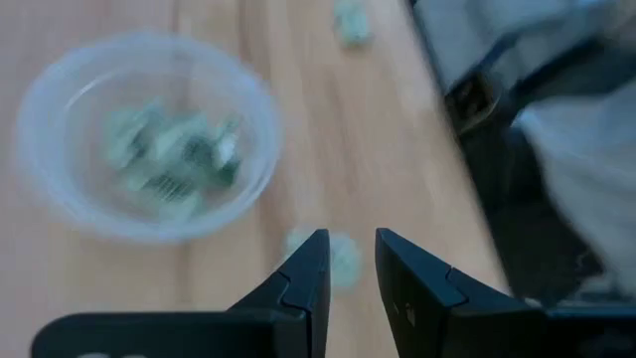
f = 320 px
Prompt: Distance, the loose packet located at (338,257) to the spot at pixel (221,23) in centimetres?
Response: 19.5

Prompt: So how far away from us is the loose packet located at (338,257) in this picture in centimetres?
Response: 19.8

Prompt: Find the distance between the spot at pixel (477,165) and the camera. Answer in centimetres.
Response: 28.2

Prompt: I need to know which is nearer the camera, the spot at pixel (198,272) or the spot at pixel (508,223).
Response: spot at pixel (198,272)

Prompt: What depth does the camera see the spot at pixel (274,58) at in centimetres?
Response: 25.1

